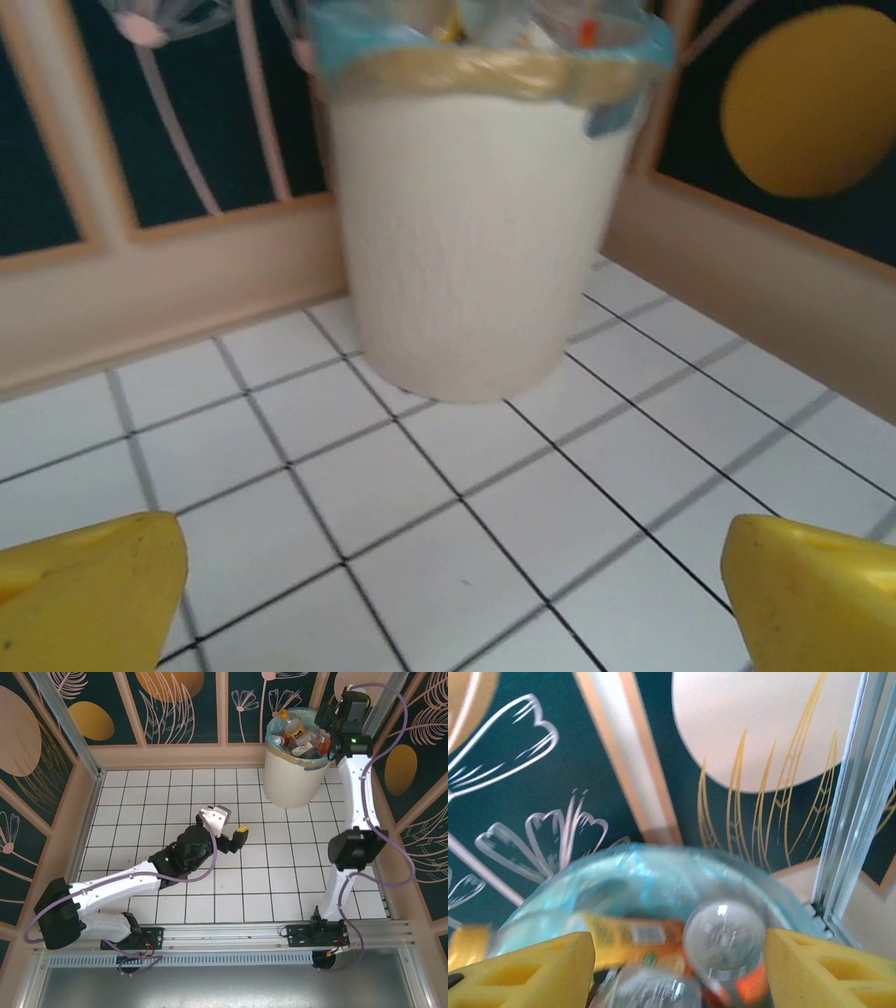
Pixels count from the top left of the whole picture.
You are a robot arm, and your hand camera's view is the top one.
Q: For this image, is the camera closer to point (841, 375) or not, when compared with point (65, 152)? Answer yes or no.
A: No
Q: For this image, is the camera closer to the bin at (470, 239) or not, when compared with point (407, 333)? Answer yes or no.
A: Yes
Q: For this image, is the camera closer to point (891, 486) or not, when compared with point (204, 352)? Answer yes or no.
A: Yes
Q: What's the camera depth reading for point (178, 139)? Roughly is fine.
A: 494 mm
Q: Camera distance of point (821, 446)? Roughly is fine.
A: 490 mm
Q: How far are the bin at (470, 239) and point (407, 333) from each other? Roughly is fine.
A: 118 mm
